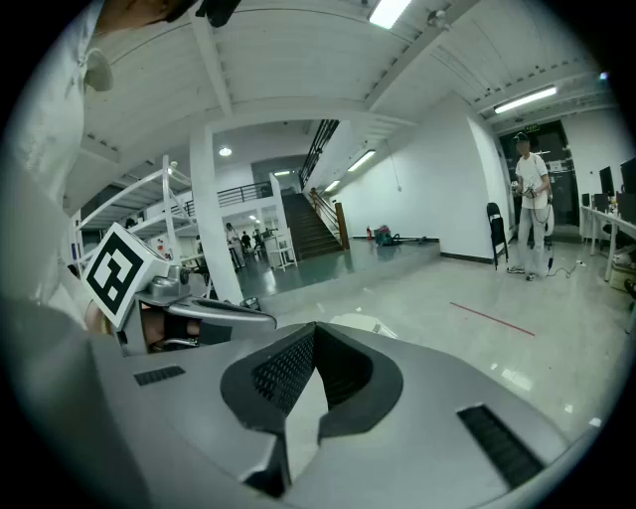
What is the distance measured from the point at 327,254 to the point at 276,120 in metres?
2.88

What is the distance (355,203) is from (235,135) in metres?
5.75

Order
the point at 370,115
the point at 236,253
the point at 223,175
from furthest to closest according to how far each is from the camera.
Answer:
the point at 223,175
the point at 236,253
the point at 370,115

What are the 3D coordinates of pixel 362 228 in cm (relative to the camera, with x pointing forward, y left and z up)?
(529.7, -154.6, 80.5)

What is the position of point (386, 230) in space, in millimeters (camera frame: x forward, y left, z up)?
(3388, -1585, 481)

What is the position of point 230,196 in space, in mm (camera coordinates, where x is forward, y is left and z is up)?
(6260, 4244, 2557)

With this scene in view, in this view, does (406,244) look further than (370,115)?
Yes

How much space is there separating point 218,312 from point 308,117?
2475 mm

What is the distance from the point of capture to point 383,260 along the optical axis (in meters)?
2.29

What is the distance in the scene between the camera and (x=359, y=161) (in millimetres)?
3447

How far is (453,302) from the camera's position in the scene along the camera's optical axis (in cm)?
118.6

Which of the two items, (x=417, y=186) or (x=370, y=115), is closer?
(x=370, y=115)

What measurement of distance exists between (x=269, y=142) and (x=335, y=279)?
7209 mm

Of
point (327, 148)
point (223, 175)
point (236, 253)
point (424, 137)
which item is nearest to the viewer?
point (424, 137)

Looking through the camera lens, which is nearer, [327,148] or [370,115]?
[370,115]

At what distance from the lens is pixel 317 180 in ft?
16.46

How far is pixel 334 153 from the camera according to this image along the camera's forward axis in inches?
130.46

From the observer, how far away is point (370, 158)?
3.88m

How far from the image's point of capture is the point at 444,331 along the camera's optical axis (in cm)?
90.6

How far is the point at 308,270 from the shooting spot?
2583 mm

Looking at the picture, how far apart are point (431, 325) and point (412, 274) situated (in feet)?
4.04

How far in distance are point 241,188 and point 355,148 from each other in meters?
5.49

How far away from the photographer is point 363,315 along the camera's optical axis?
0.88m
